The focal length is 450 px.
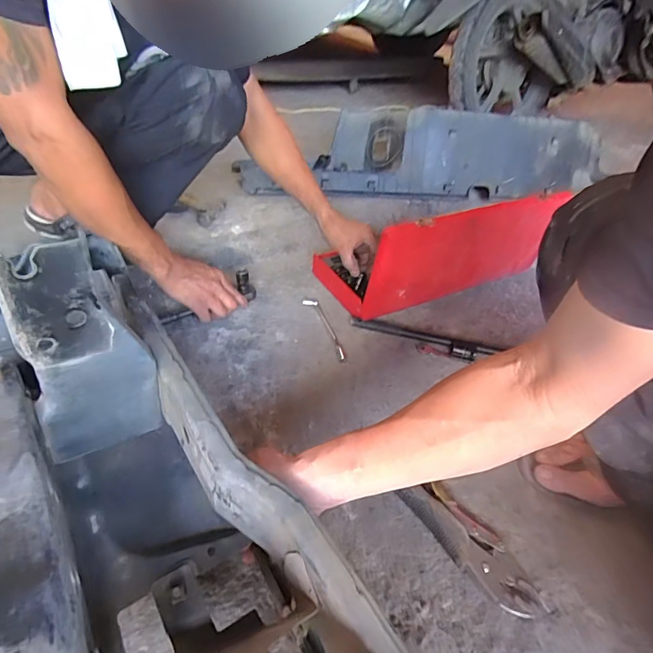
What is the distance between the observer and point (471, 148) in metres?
1.197

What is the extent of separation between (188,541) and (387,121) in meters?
1.100

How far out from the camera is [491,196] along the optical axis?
1241 mm

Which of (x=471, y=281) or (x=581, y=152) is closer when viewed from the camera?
(x=471, y=281)

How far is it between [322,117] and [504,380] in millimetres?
1650

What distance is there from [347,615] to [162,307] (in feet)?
1.998

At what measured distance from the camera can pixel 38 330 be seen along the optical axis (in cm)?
39.1

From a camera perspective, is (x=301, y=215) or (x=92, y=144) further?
(x=301, y=215)

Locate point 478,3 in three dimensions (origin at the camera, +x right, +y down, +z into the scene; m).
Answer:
(0.458, -0.975, 1.356)

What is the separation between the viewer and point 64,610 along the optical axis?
307 mm

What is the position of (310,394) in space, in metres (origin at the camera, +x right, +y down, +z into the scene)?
(-0.025, 0.103, 0.679)

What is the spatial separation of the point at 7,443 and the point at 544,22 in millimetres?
1553

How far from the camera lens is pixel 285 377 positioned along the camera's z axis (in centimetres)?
70.0

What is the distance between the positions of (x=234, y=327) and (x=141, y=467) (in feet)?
0.984

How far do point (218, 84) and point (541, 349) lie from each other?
0.557 m

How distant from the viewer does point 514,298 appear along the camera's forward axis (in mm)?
920

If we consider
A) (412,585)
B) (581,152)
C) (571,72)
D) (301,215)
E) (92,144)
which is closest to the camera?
(412,585)

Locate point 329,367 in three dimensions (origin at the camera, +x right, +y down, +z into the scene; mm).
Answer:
(5, 67, 723)

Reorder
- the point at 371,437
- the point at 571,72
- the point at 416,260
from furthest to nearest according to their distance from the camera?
the point at 571,72 > the point at 416,260 > the point at 371,437

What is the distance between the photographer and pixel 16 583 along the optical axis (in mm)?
316

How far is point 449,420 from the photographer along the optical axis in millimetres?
386

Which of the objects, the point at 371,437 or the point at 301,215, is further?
the point at 301,215

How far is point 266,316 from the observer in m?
0.813
